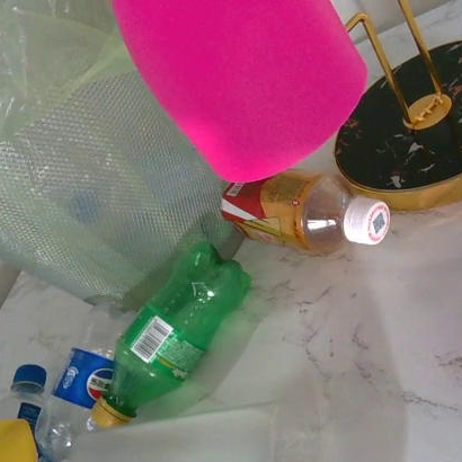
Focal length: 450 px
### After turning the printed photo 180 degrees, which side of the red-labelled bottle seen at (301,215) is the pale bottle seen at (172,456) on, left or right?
right

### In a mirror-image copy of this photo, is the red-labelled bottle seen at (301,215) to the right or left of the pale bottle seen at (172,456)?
left

